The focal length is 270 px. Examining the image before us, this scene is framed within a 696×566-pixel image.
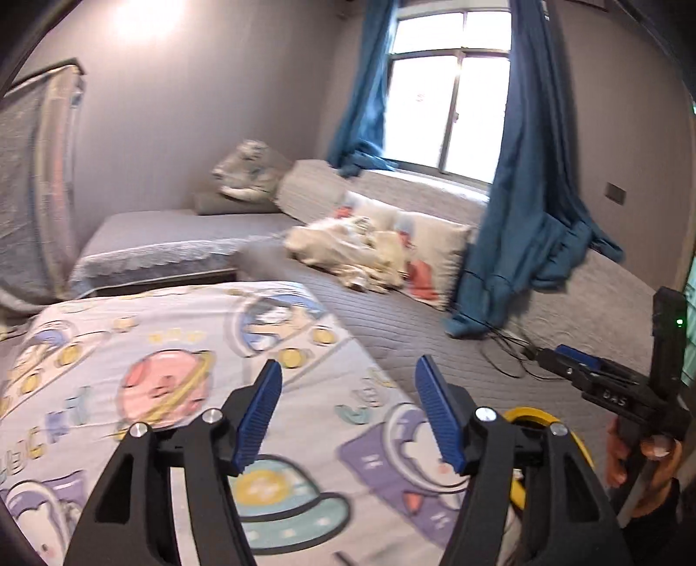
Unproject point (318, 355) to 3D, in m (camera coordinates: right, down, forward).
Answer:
(-0.051, 0.101, 0.446)

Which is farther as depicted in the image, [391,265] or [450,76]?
[450,76]

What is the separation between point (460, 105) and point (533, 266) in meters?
1.333

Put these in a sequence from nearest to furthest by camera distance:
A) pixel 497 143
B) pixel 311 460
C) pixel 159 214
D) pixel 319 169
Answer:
pixel 311 460 < pixel 497 143 < pixel 159 214 < pixel 319 169

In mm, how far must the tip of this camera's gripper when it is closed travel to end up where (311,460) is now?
217

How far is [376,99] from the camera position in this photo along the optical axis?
65.96 inches

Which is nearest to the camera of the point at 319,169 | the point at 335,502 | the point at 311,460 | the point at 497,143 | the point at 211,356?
the point at 335,502

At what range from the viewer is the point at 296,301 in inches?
23.44

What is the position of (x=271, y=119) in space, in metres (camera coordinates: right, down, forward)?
(-0.686, -1.572, 1.935)

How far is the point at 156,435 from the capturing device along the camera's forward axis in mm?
63

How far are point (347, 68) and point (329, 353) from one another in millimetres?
2652

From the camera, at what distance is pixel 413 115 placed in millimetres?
1680

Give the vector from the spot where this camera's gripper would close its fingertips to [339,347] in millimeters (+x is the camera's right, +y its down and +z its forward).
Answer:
(-16, 59, 351)

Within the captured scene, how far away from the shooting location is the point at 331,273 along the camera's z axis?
1.121 m

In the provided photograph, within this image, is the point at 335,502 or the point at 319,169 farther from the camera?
the point at 319,169

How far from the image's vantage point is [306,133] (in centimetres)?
222.0

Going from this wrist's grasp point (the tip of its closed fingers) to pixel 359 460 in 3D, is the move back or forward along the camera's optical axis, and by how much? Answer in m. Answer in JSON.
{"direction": "forward", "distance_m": 0.150}

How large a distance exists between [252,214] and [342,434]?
194.4 centimetres

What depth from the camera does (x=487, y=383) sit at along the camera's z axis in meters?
0.649

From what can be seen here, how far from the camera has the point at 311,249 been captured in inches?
43.80

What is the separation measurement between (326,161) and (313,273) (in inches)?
46.42

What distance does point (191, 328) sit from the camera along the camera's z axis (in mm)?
433

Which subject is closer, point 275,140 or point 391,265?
point 391,265

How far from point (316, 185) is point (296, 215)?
0.284 metres

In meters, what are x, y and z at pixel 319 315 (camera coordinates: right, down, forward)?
(-0.062, 0.042, 0.568)

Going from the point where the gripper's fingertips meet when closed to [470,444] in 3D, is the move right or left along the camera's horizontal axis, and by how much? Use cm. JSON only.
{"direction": "right", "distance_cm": 3.8}

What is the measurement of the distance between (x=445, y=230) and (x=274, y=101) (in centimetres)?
197.6
